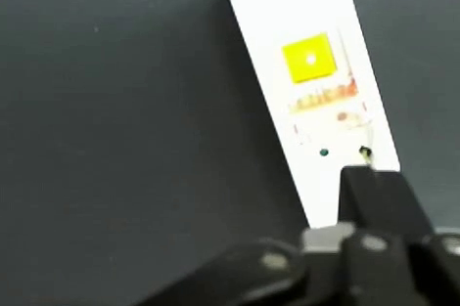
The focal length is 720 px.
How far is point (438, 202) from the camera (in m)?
0.390
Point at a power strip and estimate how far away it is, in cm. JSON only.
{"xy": [308, 133], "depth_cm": 32.8}
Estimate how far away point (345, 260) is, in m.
0.123
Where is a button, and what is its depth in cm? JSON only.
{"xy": [308, 59], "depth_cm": 31.6}
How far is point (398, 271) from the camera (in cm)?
11.8
